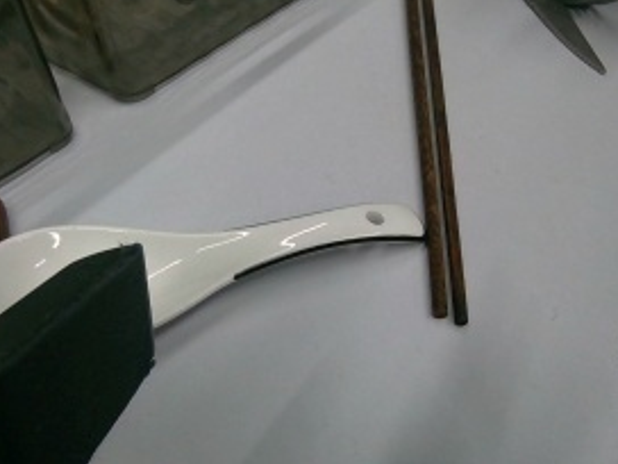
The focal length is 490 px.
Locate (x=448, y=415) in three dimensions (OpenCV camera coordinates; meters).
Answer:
(0.040, 0.052, 0.137)

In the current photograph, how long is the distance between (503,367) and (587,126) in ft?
0.444

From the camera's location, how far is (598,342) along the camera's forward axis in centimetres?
15.1

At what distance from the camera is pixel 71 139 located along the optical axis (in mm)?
203

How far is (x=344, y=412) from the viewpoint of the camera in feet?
0.449

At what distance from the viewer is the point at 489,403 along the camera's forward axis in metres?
0.139

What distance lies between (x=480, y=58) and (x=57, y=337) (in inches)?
9.68

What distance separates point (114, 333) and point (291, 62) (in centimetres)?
19.4

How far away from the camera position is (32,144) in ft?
0.617

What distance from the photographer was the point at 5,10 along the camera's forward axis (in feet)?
0.517

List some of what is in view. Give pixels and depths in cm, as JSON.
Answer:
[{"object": "white ceramic spoon", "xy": [194, 255], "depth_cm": 15.5}]

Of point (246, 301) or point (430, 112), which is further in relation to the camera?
point (430, 112)

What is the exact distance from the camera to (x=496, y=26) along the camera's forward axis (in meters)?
0.272

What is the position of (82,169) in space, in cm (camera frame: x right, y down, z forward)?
(-8.5, -2.4, 19.3)

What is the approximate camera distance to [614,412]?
0.450 feet

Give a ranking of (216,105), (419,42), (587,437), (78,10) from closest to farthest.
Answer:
(587,437), (78,10), (216,105), (419,42)

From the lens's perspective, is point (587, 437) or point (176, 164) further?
point (176, 164)

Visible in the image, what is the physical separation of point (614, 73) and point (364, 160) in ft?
0.505
